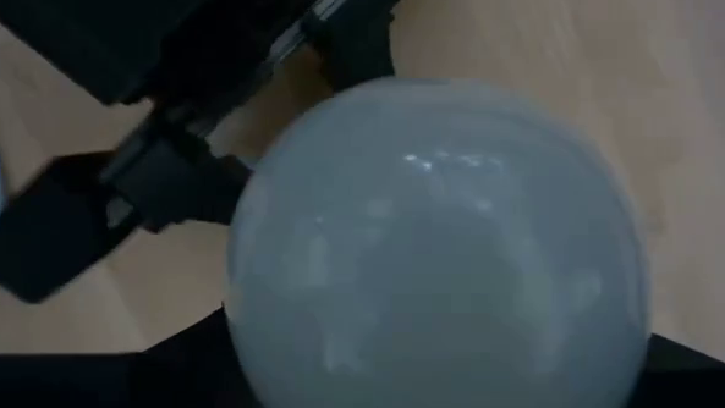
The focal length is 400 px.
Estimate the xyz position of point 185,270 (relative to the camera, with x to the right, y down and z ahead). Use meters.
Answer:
(-0.097, 0.036, 0.215)

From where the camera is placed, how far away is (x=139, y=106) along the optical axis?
201mm

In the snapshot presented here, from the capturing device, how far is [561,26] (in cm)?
19.6

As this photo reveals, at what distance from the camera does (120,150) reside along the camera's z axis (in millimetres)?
126

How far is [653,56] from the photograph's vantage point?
196mm

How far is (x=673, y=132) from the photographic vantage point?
7.83 inches

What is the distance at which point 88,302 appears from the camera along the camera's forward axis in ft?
0.720

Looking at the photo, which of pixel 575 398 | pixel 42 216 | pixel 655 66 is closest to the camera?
pixel 575 398

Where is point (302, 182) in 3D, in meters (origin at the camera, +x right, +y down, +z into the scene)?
(-0.009, -0.003, 0.062)

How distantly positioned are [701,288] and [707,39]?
0.124 m

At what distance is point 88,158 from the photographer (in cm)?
13.5

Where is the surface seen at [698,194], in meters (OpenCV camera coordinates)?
(0.169, -0.005, 0.201)

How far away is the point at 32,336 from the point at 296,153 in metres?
0.252

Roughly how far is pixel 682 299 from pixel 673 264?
19 mm

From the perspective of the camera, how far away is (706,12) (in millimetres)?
193

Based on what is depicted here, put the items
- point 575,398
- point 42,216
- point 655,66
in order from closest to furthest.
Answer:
point 575,398 < point 42,216 < point 655,66

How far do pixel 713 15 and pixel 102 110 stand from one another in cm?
30.6

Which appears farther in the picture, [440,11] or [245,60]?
[440,11]

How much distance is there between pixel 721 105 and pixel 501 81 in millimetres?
108

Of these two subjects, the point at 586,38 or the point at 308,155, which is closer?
the point at 308,155

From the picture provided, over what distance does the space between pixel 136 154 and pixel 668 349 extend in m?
0.139

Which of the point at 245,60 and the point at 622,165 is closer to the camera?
the point at 245,60

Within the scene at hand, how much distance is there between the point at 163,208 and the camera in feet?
0.432
